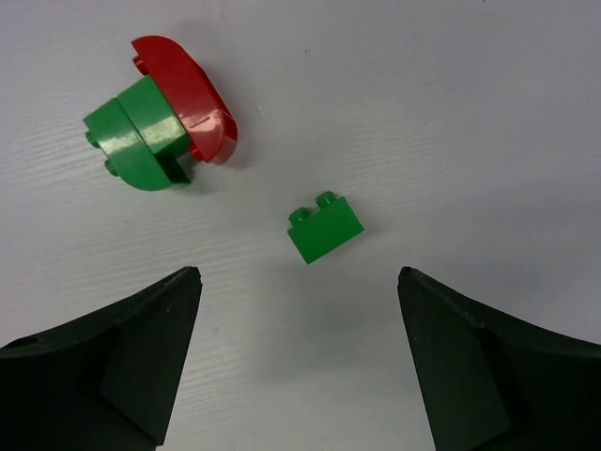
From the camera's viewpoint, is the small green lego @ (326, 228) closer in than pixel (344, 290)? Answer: Yes
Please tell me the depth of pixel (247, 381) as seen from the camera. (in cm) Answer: Approximately 21.4 centimeters
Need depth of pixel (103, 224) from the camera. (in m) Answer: Approximately 0.204 meters
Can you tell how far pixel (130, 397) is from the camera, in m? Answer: Approximately 0.092 meters
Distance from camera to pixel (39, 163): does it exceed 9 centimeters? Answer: Yes
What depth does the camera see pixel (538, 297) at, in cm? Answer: Approximately 20.7 centimeters
